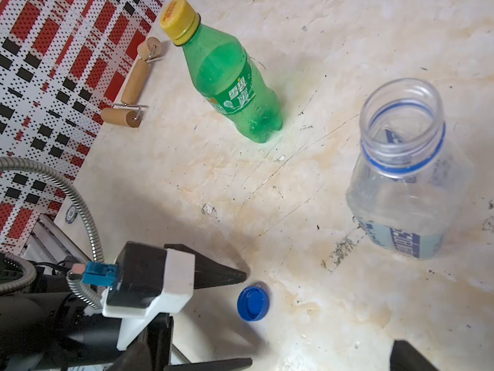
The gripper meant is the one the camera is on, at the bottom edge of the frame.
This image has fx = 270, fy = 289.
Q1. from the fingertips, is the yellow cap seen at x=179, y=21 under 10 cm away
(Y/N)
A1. N.

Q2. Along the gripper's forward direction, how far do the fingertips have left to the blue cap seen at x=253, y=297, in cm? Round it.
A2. 15 cm.

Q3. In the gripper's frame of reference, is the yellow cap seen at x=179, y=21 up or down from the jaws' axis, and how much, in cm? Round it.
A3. 12 cm up.

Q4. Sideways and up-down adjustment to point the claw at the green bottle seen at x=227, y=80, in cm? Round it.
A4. 4 cm left, then 8 cm up.

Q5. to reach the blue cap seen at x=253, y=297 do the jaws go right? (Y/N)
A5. N.

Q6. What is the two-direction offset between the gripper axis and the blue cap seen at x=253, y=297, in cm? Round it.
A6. 2 cm left, then 12 cm down.

